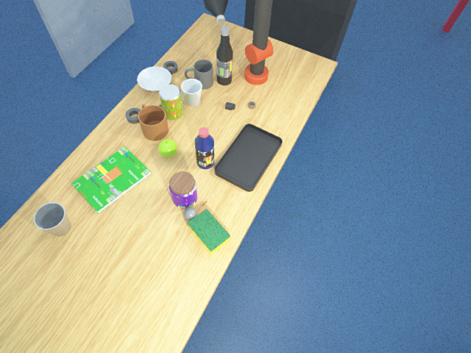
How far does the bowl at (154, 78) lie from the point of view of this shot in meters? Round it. Around 1.4m
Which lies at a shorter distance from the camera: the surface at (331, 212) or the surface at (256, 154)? The surface at (256, 154)
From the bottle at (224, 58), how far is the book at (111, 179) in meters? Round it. Around 0.6m
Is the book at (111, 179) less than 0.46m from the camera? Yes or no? No
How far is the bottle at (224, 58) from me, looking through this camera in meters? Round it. Around 1.3m
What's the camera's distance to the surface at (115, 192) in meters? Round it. Around 1.1m
